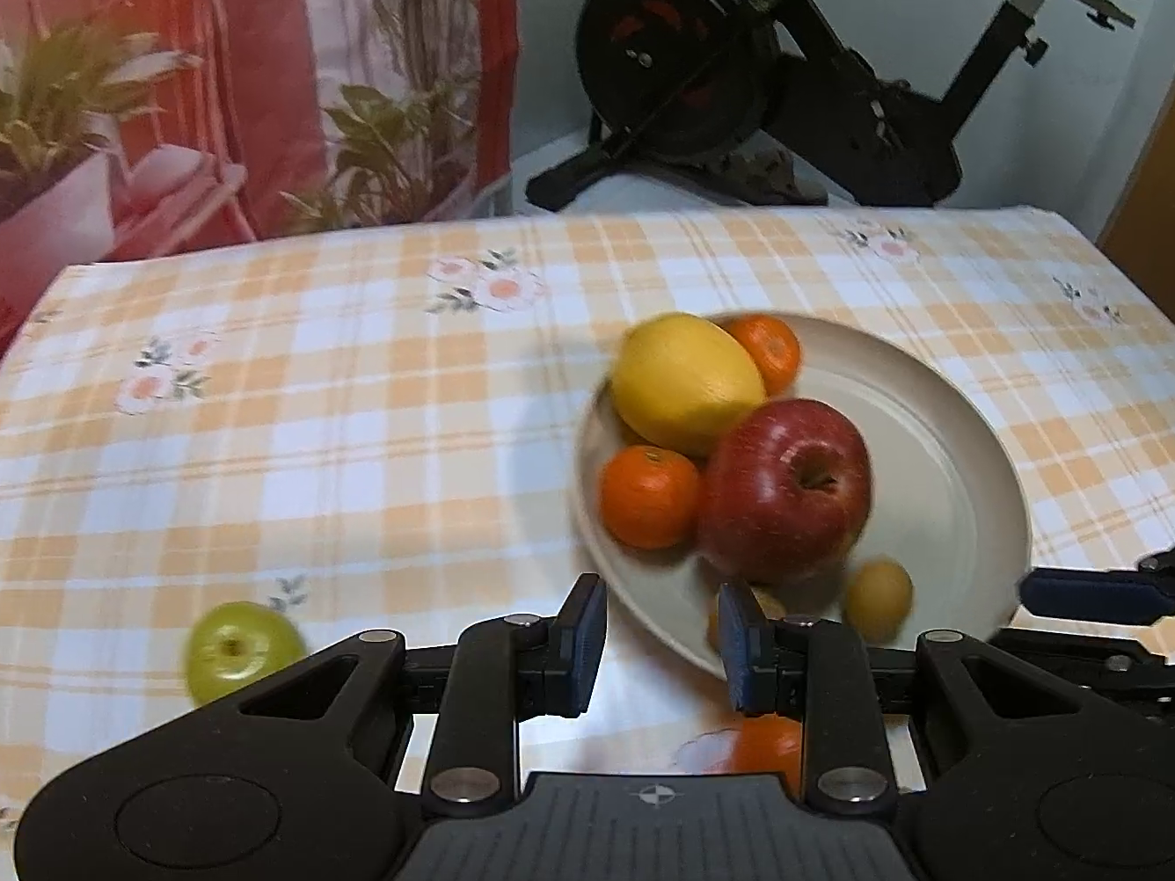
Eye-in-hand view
**Question:** To set a sponge in the same half of the image as the part of the beige plate at (948, 505), should the robot put it in the right or left half?
**Answer:** right

**Question:** Suppose I mirror this picture across its horizontal axis. Would the beige plate at (948, 505) then appear on the right or left?
**Answer:** right

**Question:** Would the red apple at (787, 480) be cut away before the middle if you cropped the photo bit by bit from its left side?
**Answer:** no

**Question:** With x growing to the right, is centre_x minus the red apple at (787, 480)'s x less than zero?
**Answer:** yes

